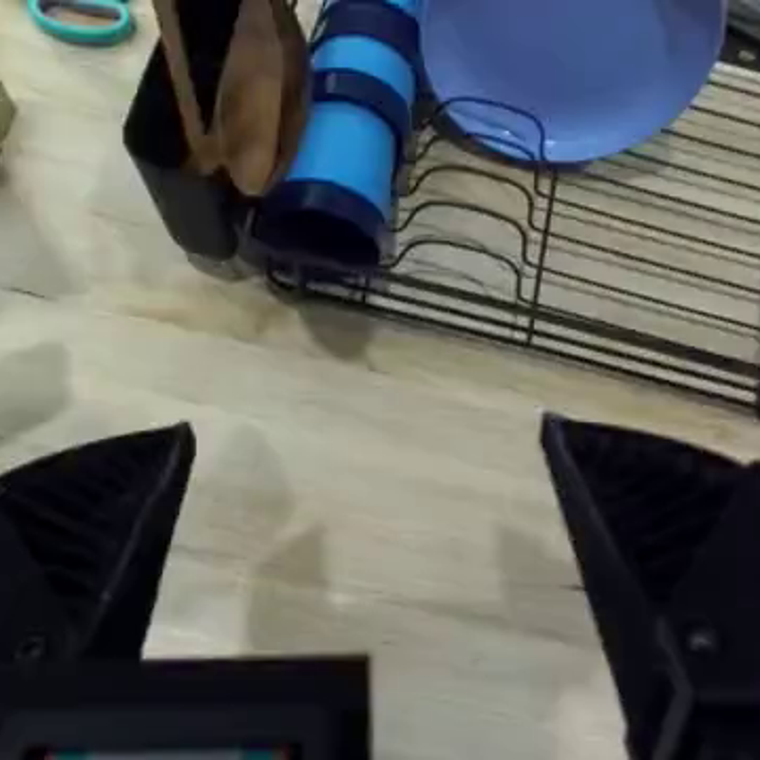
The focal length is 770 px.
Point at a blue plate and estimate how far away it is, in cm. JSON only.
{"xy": [594, 64], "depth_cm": 48.9}
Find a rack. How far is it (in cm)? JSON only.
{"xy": [659, 264], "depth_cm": 53.4}
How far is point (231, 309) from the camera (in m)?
0.497
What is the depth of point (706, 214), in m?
0.553
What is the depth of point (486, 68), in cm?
49.8
